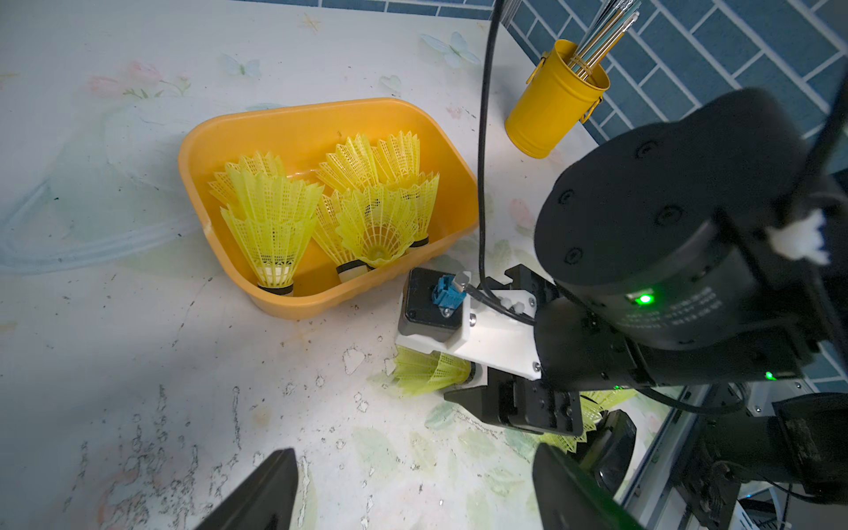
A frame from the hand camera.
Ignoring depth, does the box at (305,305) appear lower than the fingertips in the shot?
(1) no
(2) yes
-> (1) no
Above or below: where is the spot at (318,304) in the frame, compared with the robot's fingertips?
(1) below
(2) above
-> (2) above
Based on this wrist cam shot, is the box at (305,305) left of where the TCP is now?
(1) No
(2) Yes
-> (2) Yes
